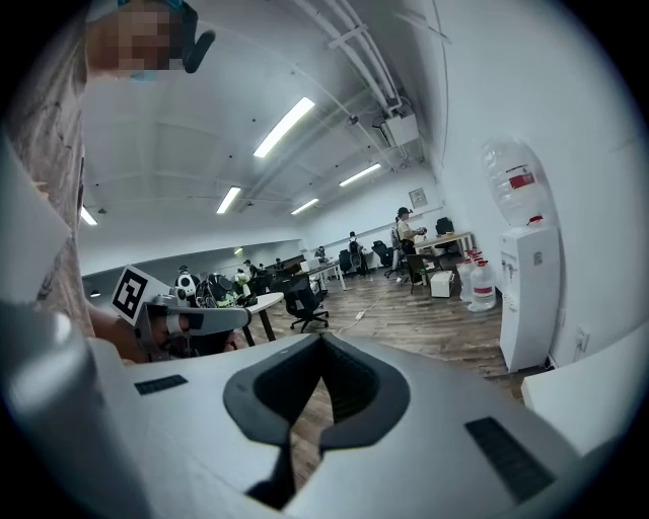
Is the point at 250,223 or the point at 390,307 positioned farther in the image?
the point at 250,223

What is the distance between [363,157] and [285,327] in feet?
15.14

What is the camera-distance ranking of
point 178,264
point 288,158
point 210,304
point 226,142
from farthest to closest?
point 178,264
point 288,158
point 226,142
point 210,304

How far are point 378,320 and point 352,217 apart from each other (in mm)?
4211

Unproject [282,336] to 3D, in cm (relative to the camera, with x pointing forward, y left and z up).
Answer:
(228.0, 62.2, -126.1)

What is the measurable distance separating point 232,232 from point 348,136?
4.64 m

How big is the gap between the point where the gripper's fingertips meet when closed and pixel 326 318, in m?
2.62

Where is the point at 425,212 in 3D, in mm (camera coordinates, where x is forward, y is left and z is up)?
(4062, -3192, 1398)

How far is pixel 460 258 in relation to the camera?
2.98 m

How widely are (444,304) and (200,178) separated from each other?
17.864 ft

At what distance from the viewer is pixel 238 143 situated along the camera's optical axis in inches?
97.82

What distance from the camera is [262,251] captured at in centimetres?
604.6

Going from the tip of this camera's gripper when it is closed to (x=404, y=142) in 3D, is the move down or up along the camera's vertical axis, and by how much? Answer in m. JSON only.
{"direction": "up", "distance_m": 2.482}

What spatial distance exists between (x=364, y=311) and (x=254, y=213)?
524.7cm

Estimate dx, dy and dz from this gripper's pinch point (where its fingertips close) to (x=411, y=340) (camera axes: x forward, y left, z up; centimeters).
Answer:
(118.1, -90.2, -76.3)

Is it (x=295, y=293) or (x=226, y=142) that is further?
(x=226, y=142)

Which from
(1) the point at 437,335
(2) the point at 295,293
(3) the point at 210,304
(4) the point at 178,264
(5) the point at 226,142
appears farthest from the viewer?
(4) the point at 178,264

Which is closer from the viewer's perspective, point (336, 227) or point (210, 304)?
point (210, 304)

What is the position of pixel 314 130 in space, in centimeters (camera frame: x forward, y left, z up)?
(259.0, 12.5, 260.5)

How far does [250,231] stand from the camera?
540.8 centimetres

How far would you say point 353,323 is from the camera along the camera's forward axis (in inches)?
80.97

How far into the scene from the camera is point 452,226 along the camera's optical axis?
3.52 metres

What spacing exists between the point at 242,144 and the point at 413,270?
13.302 ft

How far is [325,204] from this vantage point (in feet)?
19.42

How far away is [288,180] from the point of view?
172.84 inches

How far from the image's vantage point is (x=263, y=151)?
206.8 cm

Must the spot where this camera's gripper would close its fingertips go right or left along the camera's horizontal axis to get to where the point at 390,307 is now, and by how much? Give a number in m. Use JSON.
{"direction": "right", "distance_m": 1.078}
